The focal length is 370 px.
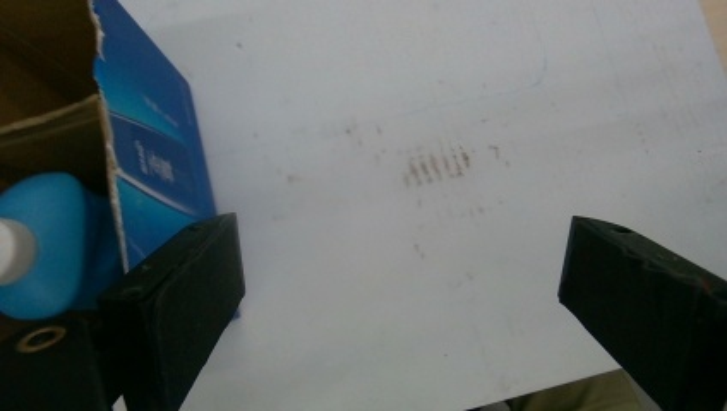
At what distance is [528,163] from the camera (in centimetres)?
38.8

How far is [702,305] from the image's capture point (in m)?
0.059

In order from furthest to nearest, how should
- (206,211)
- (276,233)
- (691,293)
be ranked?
(276,233)
(206,211)
(691,293)

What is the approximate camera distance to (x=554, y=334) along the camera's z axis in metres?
0.367

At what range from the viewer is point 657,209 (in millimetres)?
387

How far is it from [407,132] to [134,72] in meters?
0.243

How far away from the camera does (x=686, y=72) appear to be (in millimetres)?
409

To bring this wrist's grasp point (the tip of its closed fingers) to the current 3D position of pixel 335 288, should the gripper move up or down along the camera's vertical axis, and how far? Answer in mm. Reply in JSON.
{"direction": "down", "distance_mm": 73}

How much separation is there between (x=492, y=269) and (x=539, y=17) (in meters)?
0.284

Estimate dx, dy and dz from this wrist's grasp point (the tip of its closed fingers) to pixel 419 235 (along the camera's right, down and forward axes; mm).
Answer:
(46, 22, 261)

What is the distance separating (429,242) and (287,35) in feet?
0.872

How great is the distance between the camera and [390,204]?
37.7 centimetres

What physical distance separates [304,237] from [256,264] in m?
0.054

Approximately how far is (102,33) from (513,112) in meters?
0.361

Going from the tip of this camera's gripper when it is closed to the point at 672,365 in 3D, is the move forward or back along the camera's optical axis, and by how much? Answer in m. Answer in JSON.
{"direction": "back", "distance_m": 0.049}

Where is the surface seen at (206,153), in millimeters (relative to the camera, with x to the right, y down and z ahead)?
(-160, -54, 377)

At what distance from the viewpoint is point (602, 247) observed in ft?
0.263

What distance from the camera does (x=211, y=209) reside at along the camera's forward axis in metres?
0.356

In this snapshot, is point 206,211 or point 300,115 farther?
point 300,115

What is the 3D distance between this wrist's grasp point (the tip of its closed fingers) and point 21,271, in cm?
18.9

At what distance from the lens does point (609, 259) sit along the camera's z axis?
0.257 ft

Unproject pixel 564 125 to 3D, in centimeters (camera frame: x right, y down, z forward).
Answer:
(21.5, -8.6, 39.5)

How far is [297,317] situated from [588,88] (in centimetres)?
39.2

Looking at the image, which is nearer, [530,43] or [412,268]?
[412,268]

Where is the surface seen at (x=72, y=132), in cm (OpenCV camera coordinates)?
(-18.3, -4.6, 23.2)

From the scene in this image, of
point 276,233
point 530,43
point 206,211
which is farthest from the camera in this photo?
point 530,43

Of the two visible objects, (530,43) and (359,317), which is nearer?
(359,317)
